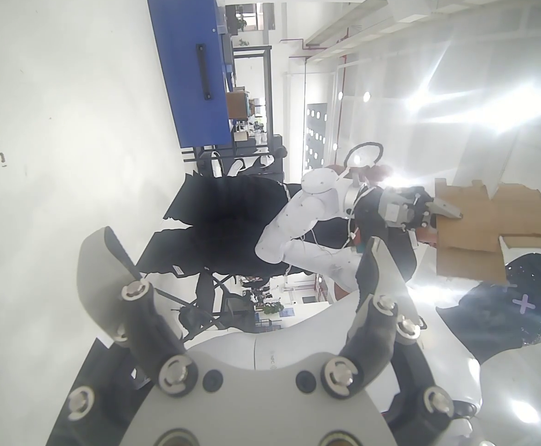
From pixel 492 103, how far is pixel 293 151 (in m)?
5.161

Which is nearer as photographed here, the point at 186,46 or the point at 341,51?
the point at 186,46

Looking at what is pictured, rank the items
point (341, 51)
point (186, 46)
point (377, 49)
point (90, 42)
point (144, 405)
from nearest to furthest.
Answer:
1. point (144, 405)
2. point (90, 42)
3. point (186, 46)
4. point (377, 49)
5. point (341, 51)

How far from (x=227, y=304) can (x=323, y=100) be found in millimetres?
7733

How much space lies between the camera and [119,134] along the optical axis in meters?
0.340

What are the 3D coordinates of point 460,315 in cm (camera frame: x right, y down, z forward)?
(42.4, 20.6, 47.6)

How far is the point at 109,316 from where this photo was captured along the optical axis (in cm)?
7.4

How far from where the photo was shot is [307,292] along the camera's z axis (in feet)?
22.751

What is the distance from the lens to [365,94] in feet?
21.698

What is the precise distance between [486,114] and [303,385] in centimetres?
622.9

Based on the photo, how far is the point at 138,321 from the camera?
0.222 ft

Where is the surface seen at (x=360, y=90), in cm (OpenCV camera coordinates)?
(276.4, -405.5, 676.7)

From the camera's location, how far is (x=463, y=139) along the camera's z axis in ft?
14.887

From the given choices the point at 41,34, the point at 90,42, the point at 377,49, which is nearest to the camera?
the point at 41,34

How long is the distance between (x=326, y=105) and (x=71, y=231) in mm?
8618

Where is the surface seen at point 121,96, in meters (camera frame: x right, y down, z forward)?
(-0.252, -0.213, 0.352)

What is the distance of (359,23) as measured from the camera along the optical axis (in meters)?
5.934

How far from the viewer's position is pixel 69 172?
23.0 cm

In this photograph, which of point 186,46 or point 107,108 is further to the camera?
point 186,46

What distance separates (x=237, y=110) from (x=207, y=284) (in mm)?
1531

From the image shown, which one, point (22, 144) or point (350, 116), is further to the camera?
point (350, 116)

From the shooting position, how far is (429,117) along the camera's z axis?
16.750 ft

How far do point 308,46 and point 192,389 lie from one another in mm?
8940
